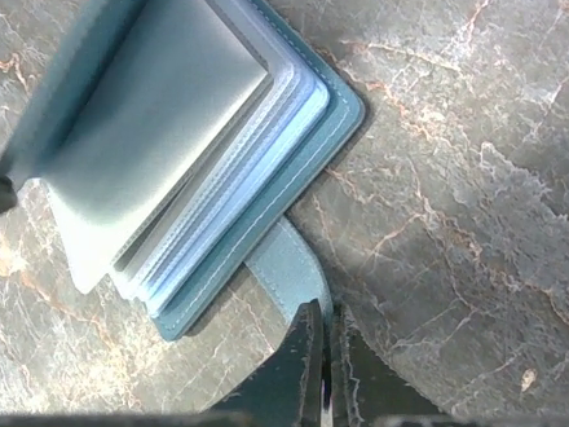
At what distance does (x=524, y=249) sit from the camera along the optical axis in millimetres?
134

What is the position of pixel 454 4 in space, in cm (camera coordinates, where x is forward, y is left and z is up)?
(14.3, -4.4, 5.4)

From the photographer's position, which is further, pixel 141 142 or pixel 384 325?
pixel 141 142

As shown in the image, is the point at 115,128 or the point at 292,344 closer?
the point at 292,344

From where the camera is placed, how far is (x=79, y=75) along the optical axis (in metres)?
0.17

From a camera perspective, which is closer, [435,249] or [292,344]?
[292,344]

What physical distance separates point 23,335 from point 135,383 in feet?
0.22

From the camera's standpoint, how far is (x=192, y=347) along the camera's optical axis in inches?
7.62

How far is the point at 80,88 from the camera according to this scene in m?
0.18

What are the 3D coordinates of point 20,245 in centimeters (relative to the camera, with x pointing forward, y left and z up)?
(24.3, 11.0, -1.4)

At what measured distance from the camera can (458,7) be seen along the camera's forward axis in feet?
0.47

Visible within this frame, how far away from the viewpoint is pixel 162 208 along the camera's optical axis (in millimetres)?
174

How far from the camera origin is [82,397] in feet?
0.74

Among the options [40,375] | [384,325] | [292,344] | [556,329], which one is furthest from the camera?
[40,375]

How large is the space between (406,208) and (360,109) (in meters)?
0.03

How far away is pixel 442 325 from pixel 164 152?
9.5cm

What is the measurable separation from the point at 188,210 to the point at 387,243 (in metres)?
0.06

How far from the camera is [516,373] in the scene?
0.442 feet

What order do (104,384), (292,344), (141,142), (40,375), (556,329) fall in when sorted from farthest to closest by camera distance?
(40,375), (104,384), (141,142), (556,329), (292,344)

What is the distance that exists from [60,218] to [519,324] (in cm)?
15.0

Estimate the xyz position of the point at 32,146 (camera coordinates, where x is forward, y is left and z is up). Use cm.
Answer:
(16.7, 7.1, 1.9)

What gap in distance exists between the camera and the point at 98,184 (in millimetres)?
185

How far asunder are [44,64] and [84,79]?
70mm
